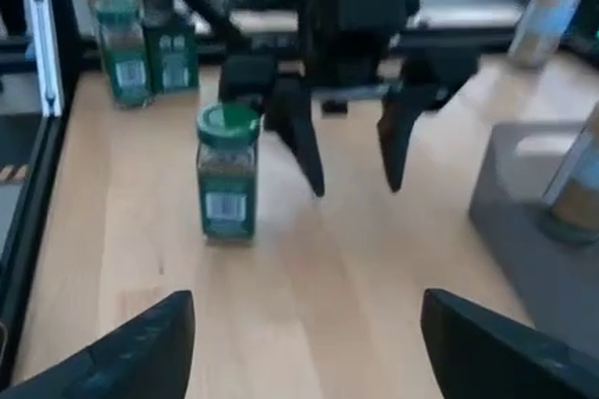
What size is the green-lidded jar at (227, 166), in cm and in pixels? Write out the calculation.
Real size ≈ 10.3 cm
Opposite edges: (227, 103), (227, 239)
Size in the image = 239 − 103 = 136 px
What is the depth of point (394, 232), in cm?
39.3
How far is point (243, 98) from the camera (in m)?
0.33
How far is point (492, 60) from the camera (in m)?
0.66
